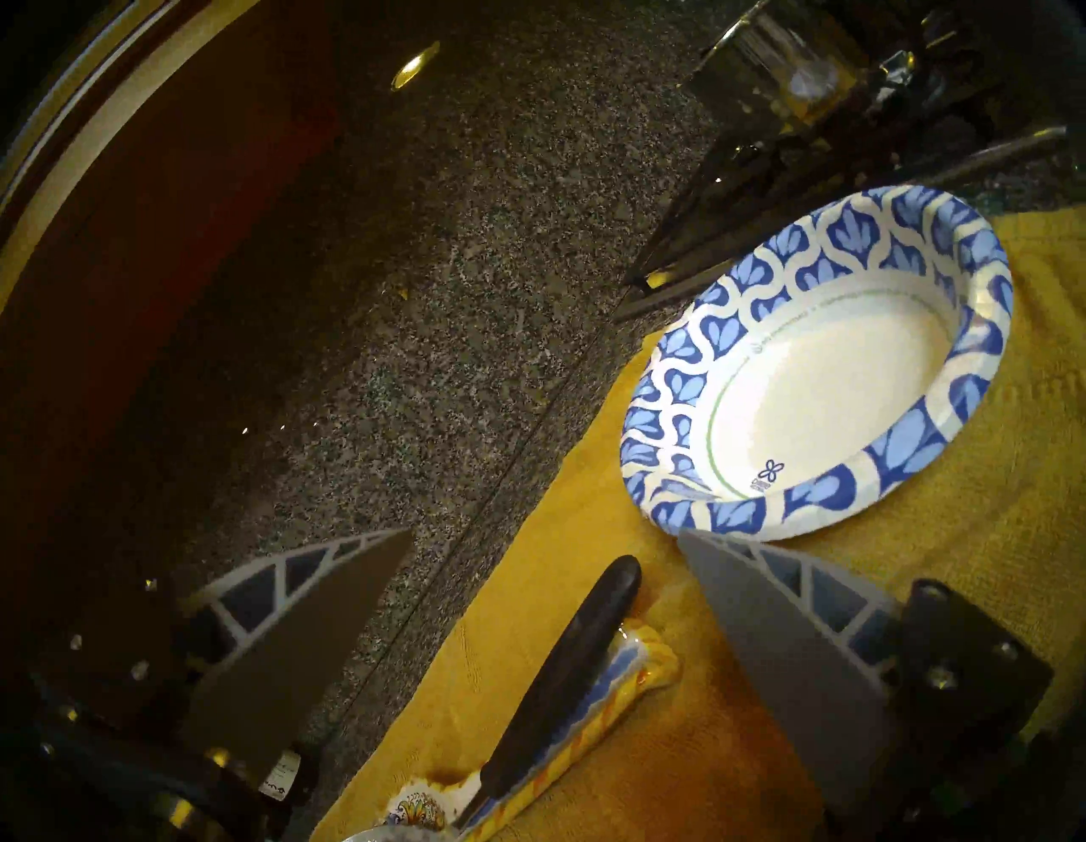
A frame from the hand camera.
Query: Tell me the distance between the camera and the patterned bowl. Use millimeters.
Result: 185
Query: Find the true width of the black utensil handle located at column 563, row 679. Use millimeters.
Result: 20
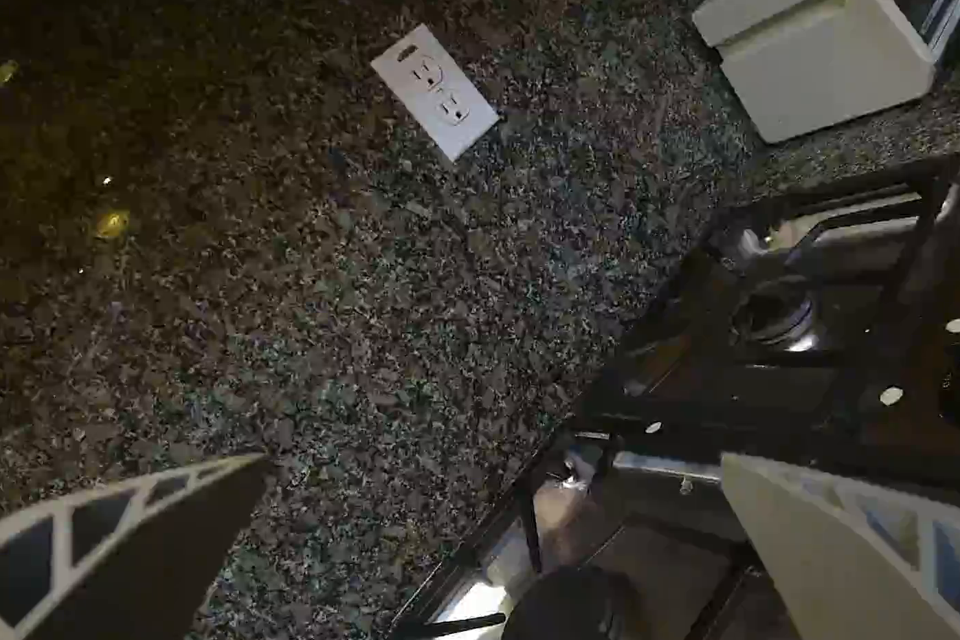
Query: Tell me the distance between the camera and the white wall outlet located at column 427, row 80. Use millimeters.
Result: 597
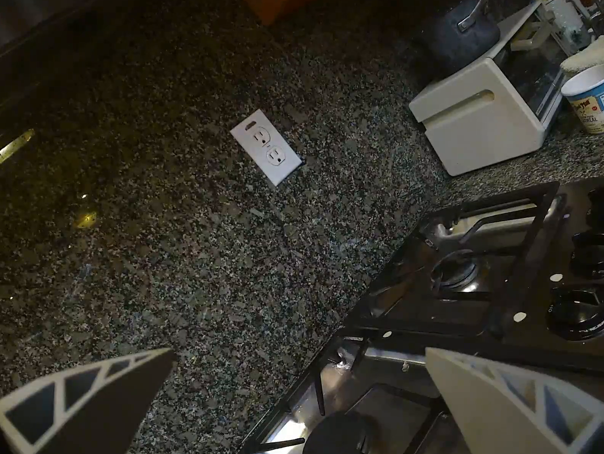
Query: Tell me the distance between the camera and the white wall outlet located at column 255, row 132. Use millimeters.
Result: 592
